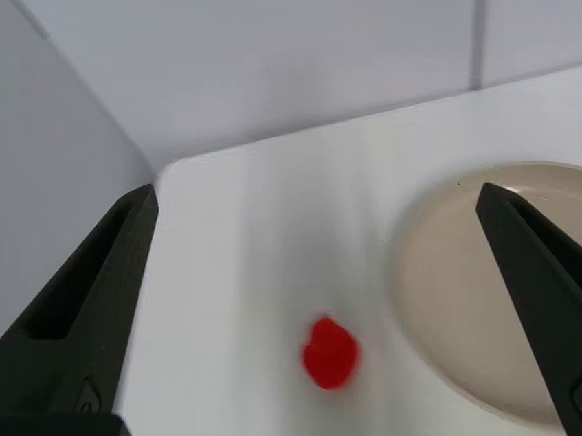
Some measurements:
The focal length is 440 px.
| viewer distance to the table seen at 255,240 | 44.9 centimeters |
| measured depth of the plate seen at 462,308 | 35.0 centimeters |
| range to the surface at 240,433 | 34.5 centimeters |
